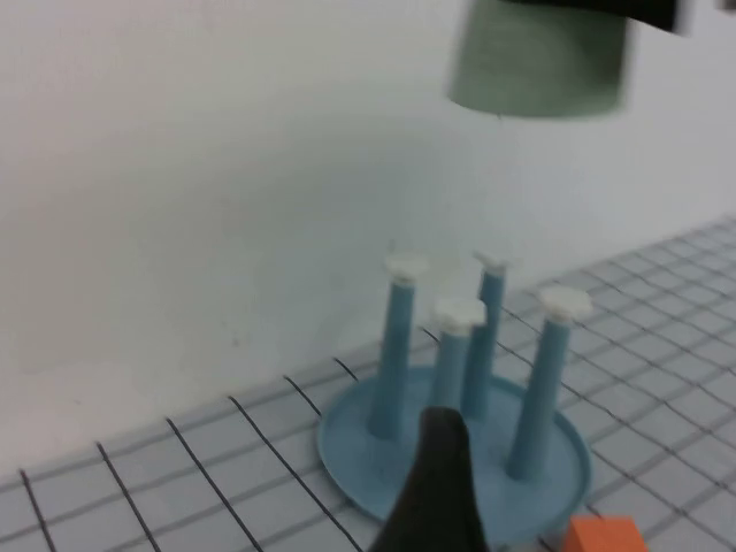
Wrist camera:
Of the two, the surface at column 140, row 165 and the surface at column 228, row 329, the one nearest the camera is the surface at column 140, row 165.
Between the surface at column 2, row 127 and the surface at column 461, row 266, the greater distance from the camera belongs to the surface at column 461, row 266.
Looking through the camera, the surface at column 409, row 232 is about sixty centimetres away.
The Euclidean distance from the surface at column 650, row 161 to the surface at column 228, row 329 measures fifty-three centimetres.
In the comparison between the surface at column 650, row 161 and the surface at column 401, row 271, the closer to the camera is the surface at column 401, row 271.
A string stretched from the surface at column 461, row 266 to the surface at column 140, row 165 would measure thirty-four centimetres.
